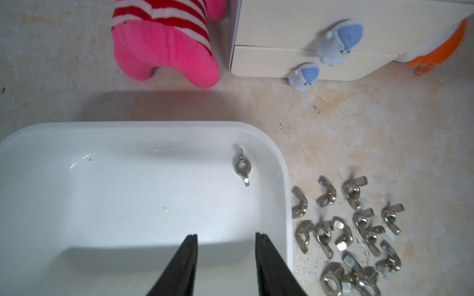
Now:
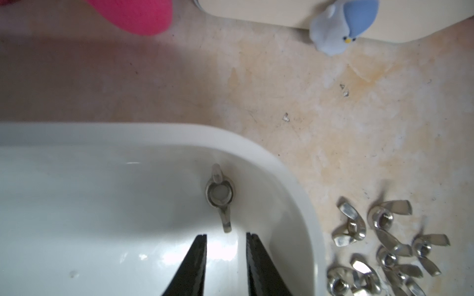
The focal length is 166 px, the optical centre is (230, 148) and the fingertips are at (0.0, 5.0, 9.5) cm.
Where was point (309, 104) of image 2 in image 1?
[294, 118]
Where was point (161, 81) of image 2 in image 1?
[211, 108]
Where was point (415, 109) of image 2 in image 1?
[369, 119]
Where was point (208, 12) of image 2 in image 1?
[235, 74]
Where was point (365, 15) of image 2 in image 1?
[312, 73]
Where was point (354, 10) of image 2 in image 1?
[306, 71]
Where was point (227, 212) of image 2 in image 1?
[247, 177]
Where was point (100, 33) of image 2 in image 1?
[184, 88]
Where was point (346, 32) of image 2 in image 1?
[305, 81]
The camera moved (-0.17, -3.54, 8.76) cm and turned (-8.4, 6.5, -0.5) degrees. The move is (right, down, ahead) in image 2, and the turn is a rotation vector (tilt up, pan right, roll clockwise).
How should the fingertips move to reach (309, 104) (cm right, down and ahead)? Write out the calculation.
In image 1: (294, 118)
Lens distortion: small
With the camera's turn undone = (294, 118) rotated by (8.4, -6.5, 0.5) degrees = (275, 94)
Disparity in x = 275 - 309 = -34 px
Pixels from centre = 275 - 230 = 45 px
Depth = (focal length * move right - pixels from centre * move ahead) / disparity = (166 * (-0.17) - 45 * 8.76) / (-34) = (-28.22 - 394.2) / (-34) = -422.42 / (-34) = 12.4 cm
Right of the camera ≈ 5.9 cm
Down from the camera ≈ -3.1 cm
Offset = (right, down, depth) - fingertips = (5.9, -3.1, 12.4) - (0.0, 5.0, 9.5) = (5.9, -8.1, 2.9) cm
Would the fingertips close on that exact spot? no
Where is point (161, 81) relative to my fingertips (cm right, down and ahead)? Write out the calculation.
In image 1: (211, 108)
Lens distortion: small
With the camera's turn undone = (211, 108) rotated by (8.4, -6.5, 0.5) degrees = (191, 80)
Disparity in x = 191 - 161 = 30 px
Pixels from centre = 191 - 230 = -39 px
Depth = (focal length * move right - pixels from centre * move ahead) / disparity = (166 * (-0.17) - (-39) * 8.76) / 30 = (-28.22 - (-341.64)) / 30 = 313.42 / 30 = 10.4 cm
Right of the camera ≈ -4.4 cm
Down from the camera ≈ -4.0 cm
Offset = (right, down, depth) - fingertips = (-4.4, -4.0, 10.4) - (0.0, 5.0, 9.5) = (-4.4, -9.0, 0.9) cm
Would the fingertips close on that exact spot? no
